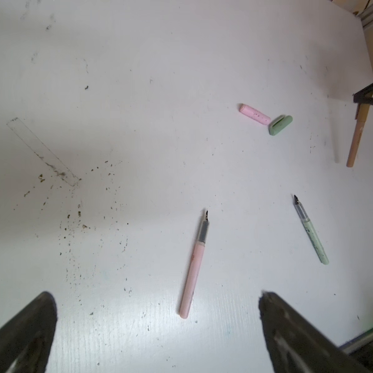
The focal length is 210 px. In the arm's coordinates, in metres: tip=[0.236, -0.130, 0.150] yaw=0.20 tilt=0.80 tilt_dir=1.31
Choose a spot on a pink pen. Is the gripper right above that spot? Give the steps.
Pink pen: pixel (192, 271)
Spot straight below the gripper: (101, 268)
Error right in the picture ~ 0.106 m
Error up in the picture ~ -0.008 m
Picture right, in the arm's axes = (cos(yaw), sin(yaw)) = (cos(0.20), sin(0.20)) = (0.980, 0.199)
Picture up, in the arm's axes = (-sin(yaw), cos(yaw)) = (-0.199, 0.980)
Move = error right * picture right + error up * picture up = 0.106 * (0.980, 0.199) + (-0.008) * (-0.199, 0.980) = (0.105, 0.013) m
Target = tip + move = (0.236, -0.130) + (0.105, 0.013) = (0.341, -0.117) m
Length of the move = sqrt(0.105**2 + 0.013**2) = 0.106 m
Lined up (within 0.02 m)? 0.106 >= 0.02, so no
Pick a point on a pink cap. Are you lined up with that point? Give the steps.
Pink cap: pixel (255, 113)
Spot straight below the gripper: (101, 268)
Error right in the picture ~ 0.226 m
Error up in the picture ~ 0.210 m
Picture right, in the arm's axes = (cos(yaw), sin(yaw)) = (cos(0.20), sin(0.20)) = (0.980, 0.199)
Picture up, in the arm's axes = (-sin(yaw), cos(yaw)) = (-0.199, 0.980)
Move = error right * picture right + error up * picture up = 0.226 * (0.980, 0.199) + 0.210 * (-0.199, 0.980) = (0.180, 0.251) m
Target = tip + move = (0.236, -0.130) + (0.180, 0.251) = (0.416, 0.121) m
Length of the move = sqrt(0.180**2 + 0.251**2) = 0.309 m
Lined up (within 0.02 m)? 0.309 >= 0.02, so no
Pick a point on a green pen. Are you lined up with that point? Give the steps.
Green pen: pixel (311, 232)
Spot straight below the gripper: (101, 268)
Error right in the picture ~ 0.341 m
Error up in the picture ~ 0.035 m
Picture right, in the arm's axes = (cos(yaw), sin(yaw)) = (cos(0.20), sin(0.20)) = (0.980, 0.199)
Picture up, in the arm's axes = (-sin(yaw), cos(yaw)) = (-0.199, 0.980)
Move = error right * picture right + error up * picture up = 0.341 * (0.980, 0.199) + 0.035 * (-0.199, 0.980) = (0.327, 0.102) m
Target = tip + move = (0.236, -0.130) + (0.327, 0.102) = (0.563, -0.028) m
Length of the move = sqrt(0.327**2 + 0.102**2) = 0.343 m
Lined up (within 0.02 m)? 0.343 >= 0.02, so no
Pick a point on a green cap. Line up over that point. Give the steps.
Green cap: pixel (280, 125)
Spot straight below the gripper: (101, 268)
Error right in the picture ~ 0.286 m
Error up in the picture ~ 0.203 m
Picture right, in the arm's axes = (cos(yaw), sin(yaw)) = (cos(0.20), sin(0.20)) = (0.980, 0.199)
Picture up, in the arm's axes = (-sin(yaw), cos(yaw)) = (-0.199, 0.980)
Move = error right * picture right + error up * picture up = 0.286 * (0.980, 0.199) + 0.203 * (-0.199, 0.980) = (0.240, 0.256) m
Target = tip + move = (0.236, -0.130) + (0.240, 0.256) = (0.476, 0.126) m
Length of the move = sqrt(0.240**2 + 0.256**2) = 0.351 m
Lined up before the move (within 0.02 m)? 0.351 >= 0.02, so no
